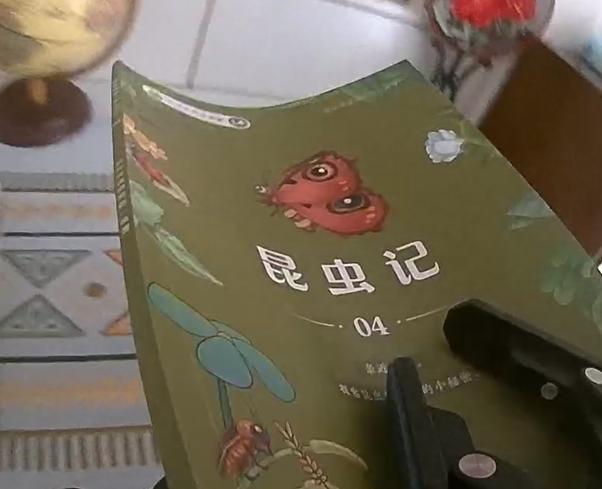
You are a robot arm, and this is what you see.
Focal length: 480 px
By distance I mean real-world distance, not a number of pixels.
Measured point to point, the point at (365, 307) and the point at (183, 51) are 56.5cm apart.
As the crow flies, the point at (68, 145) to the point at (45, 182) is 6.8cm.
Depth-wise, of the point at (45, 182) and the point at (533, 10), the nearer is the point at (45, 182).
